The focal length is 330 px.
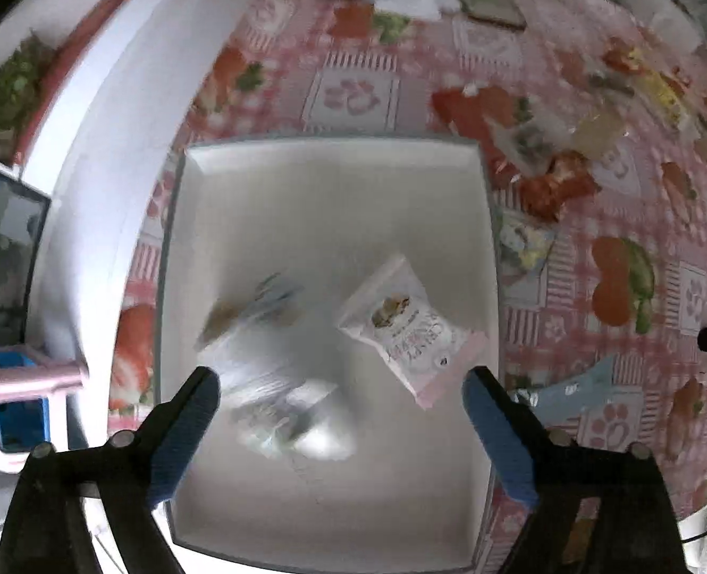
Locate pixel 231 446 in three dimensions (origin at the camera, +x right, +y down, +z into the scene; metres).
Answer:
(-0.084, 0.112, 0.199)

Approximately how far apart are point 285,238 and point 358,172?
0.229 feet

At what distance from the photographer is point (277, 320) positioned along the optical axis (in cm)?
21.0

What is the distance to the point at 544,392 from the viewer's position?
199 millimetres

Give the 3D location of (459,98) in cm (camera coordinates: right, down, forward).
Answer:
(9.4, -16.4, 24.3)

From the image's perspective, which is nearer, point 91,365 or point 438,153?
point 438,153

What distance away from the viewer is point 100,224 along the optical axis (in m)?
0.835

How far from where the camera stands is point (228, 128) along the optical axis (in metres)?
0.243

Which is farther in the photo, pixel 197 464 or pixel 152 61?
pixel 152 61

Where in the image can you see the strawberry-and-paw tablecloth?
(620,389)

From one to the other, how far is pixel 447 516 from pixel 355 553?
0.232 feet

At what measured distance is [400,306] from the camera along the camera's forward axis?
0.634 ft

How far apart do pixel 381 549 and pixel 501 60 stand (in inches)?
17.51

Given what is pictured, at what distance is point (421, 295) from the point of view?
19.4cm

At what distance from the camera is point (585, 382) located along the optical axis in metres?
0.198

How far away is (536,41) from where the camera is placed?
0.256 m

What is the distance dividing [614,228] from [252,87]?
351 millimetres

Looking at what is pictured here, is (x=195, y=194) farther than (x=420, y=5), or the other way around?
(x=420, y=5)
